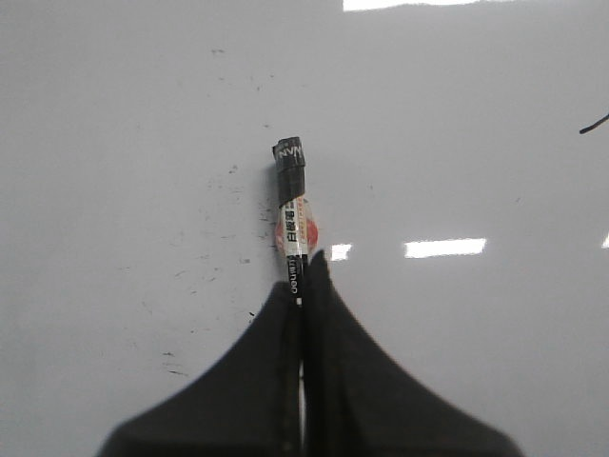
Along the viewing direction, how far away is pixel (228,229)? The camera is 336 mm from pixel (228,229).
Compared with pixel (481,222), is pixel (271,331) farther from the camera? no
At what distance from the camera does pixel (505,221) appear? Pixel (505,221) sits about 340 mm away.
Report the depth value at pixel (420,235). Close to 339 mm.
From the camera, how far is pixel (131,24)? It's about 356 mm away.
Report the depth value at pixel (456,202). It's about 342 mm away.
